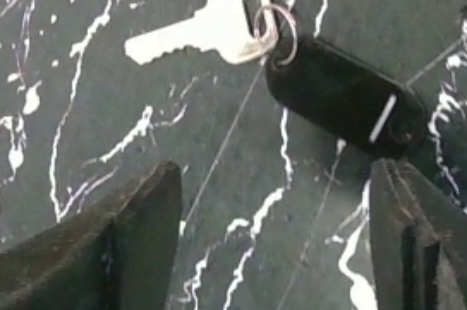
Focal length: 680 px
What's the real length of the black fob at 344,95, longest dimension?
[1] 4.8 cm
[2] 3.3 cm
1

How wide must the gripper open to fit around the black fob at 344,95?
2.2 cm

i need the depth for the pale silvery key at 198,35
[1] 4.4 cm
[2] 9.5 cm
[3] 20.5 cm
3

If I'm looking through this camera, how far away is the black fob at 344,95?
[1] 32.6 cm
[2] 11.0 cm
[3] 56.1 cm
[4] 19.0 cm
4

